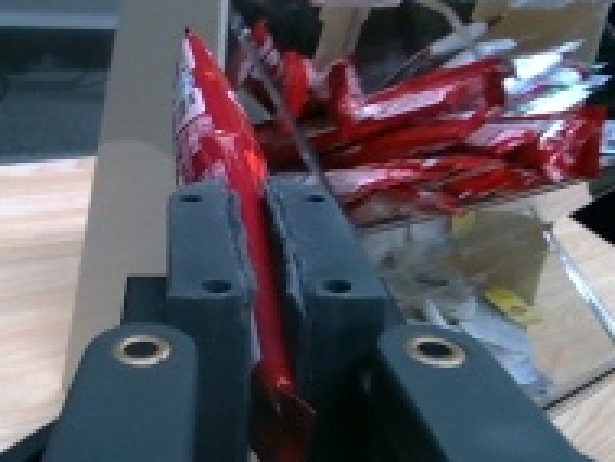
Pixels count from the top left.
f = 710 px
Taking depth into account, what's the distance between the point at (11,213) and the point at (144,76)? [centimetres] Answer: Roughly 27.8cm in a straight line.
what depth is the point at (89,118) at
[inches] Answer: Around 80.4in.
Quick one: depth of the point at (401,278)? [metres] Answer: About 0.421m.
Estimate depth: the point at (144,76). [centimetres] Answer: The depth is 27.0cm.
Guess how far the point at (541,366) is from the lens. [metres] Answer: The point at (541,366) sits about 0.435m away.
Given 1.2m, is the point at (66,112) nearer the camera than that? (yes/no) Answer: no
